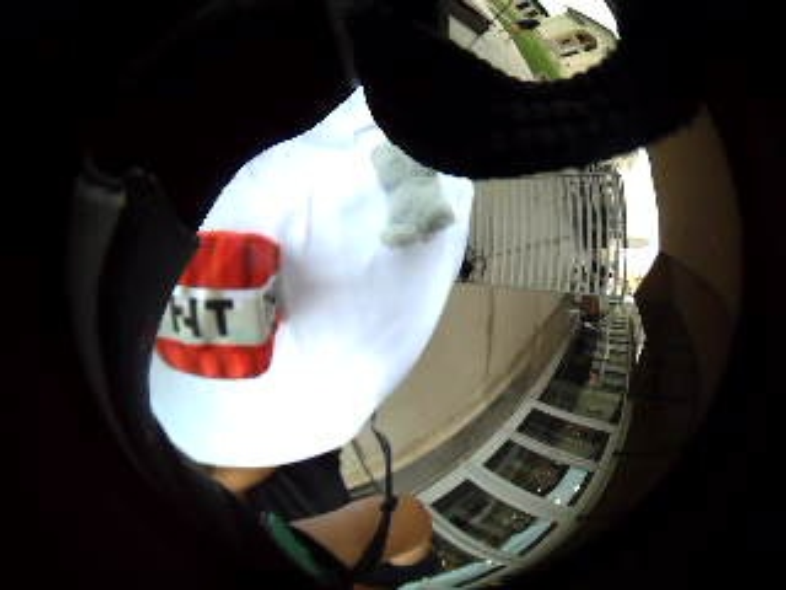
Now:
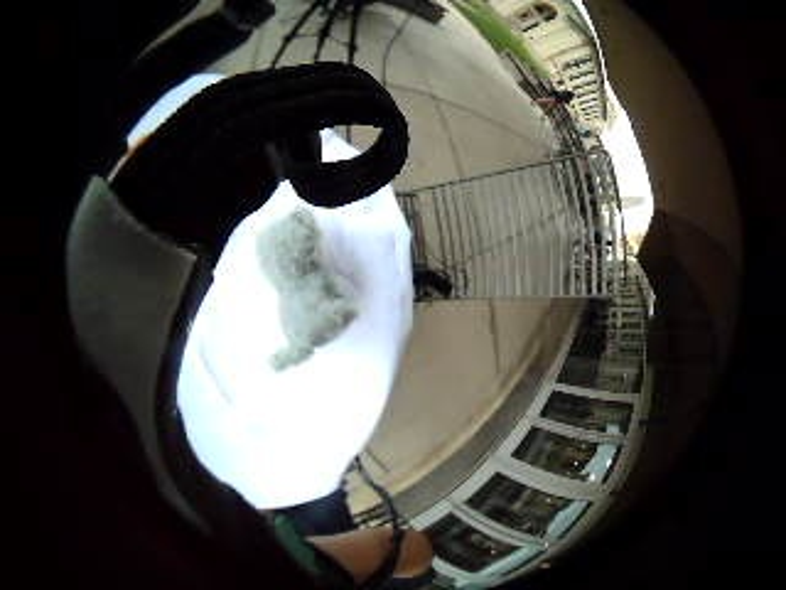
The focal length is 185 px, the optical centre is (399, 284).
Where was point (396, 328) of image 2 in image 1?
[453, 261]
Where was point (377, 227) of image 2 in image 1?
[453, 183]
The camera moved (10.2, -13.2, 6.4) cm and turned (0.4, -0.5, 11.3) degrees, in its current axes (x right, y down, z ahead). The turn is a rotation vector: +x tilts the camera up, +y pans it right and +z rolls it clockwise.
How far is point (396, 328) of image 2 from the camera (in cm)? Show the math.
Same point in image 1: (453, 261)
Lens distortion: small
Without the rotation = (453, 261) rotated by (-0.4, 0.5, -11.3) degrees = (449, 252)
Parallax in y = 252 - 328 = -76 px
Pixels from centre = 252 - 284 = -32 px
Depth = (focal length × move down - pixels from centre × move ahead) / parallax = (185 × (-13.2) - (-32) × 6.4) / (-76) = (-2442 - (-204.8)) / (-76) = -2237.2 / (-76) = 29.4 cm
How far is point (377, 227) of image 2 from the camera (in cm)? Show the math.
Same point in image 1: (453, 183)
Lens distortion: too large to triangulate
Depth by eye ≈ 26.9 cm
